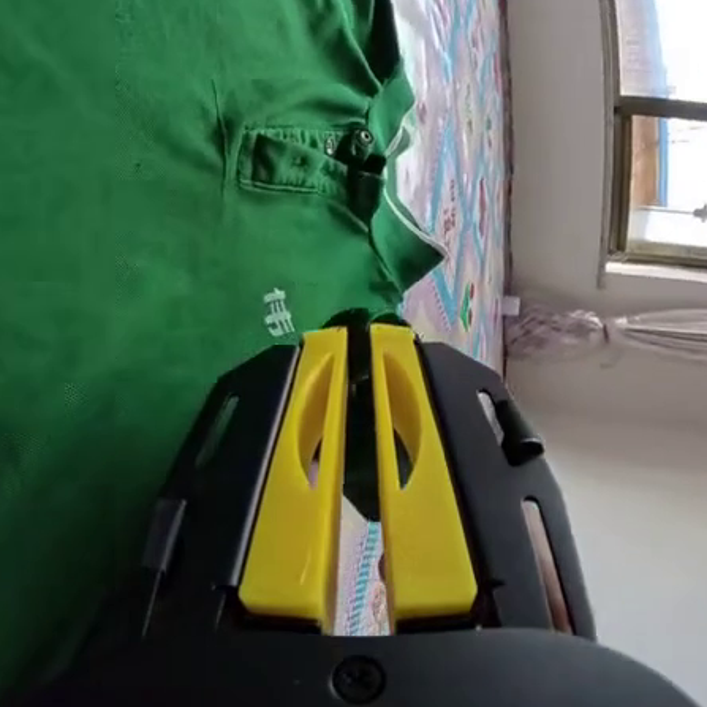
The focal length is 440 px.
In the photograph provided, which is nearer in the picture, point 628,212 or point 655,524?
point 655,524

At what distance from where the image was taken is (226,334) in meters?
0.23

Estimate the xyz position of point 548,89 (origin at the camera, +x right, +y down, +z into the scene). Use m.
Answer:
(0.859, -1.170, 1.644)

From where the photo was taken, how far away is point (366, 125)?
0.35 metres

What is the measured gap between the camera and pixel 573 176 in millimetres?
1752

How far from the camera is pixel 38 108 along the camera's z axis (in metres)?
0.12

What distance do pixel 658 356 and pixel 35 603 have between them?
2.31m

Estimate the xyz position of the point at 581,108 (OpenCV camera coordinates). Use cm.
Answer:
(99.4, -107.1, 160.9)

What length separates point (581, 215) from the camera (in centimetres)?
180.8

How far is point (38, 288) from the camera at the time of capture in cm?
13.0

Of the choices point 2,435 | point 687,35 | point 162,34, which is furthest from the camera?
point 687,35

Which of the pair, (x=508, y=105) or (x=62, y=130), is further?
(x=508, y=105)

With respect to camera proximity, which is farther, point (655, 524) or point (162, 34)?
point (655, 524)

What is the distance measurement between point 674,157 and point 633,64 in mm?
510

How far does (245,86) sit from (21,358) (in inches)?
7.09

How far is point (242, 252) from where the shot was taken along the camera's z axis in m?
0.24

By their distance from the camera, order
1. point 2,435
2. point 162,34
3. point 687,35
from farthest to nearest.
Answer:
1. point 687,35
2. point 162,34
3. point 2,435

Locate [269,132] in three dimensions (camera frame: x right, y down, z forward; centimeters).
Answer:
(-4.9, -12.7, 23.4)

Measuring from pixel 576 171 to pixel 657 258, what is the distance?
667 mm

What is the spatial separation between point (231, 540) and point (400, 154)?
49.3cm

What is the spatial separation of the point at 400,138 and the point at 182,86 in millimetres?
338

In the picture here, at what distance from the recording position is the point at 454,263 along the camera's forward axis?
2.729 feet

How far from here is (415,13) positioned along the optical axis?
49.0cm
